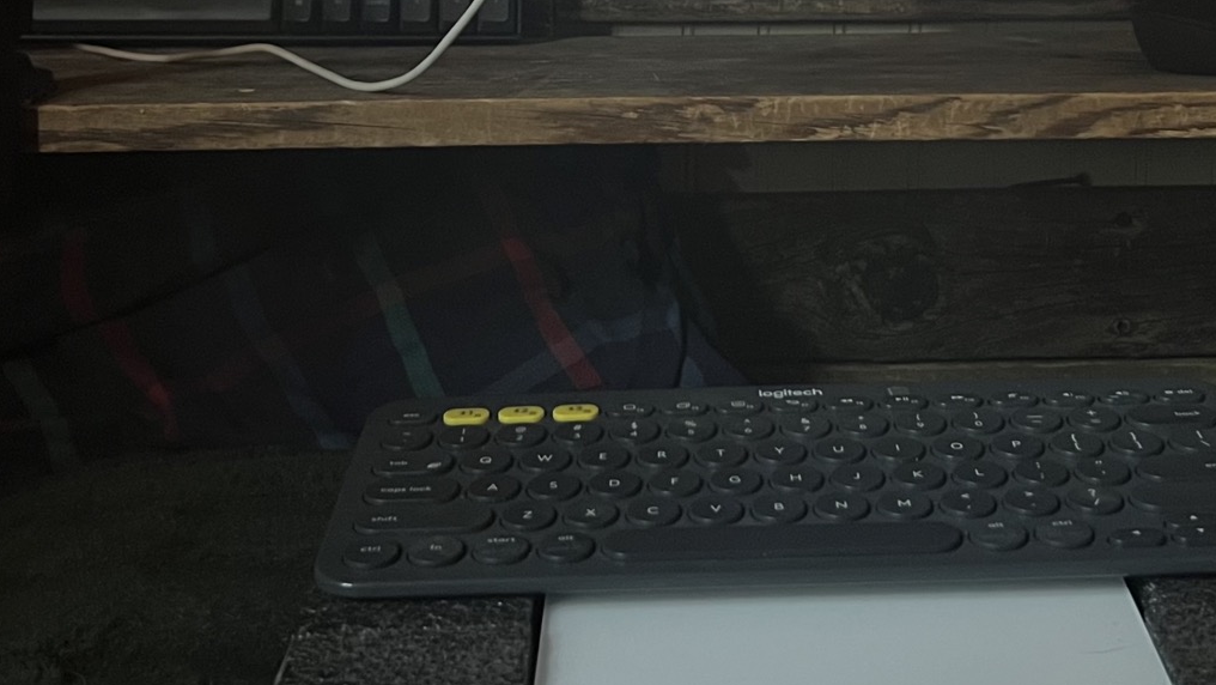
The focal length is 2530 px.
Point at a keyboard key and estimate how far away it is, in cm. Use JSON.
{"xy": [783, 544], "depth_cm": 68.5}
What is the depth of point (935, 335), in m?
1.012
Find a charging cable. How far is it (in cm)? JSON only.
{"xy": [329, 72], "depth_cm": 85.3}
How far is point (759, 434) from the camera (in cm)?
73.6
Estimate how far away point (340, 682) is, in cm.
64.1
